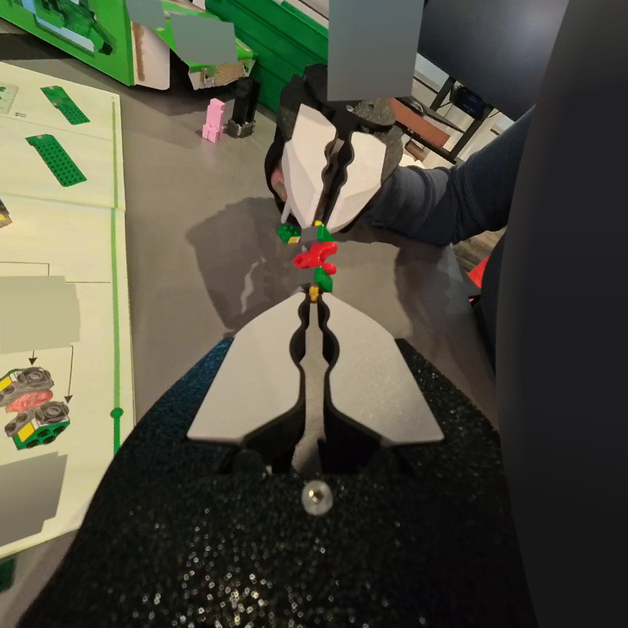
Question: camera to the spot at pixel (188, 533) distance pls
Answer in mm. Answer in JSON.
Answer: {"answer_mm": 45}

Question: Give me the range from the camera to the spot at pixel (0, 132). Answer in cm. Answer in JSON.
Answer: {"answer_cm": 19.4}

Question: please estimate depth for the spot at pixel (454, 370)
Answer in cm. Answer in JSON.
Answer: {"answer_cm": 25.2}

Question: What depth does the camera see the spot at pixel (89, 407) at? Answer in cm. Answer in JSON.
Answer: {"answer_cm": 12.1}

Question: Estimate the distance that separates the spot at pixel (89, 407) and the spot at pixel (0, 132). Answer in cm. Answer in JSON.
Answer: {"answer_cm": 22.9}

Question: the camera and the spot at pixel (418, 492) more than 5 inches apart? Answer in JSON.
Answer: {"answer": false}

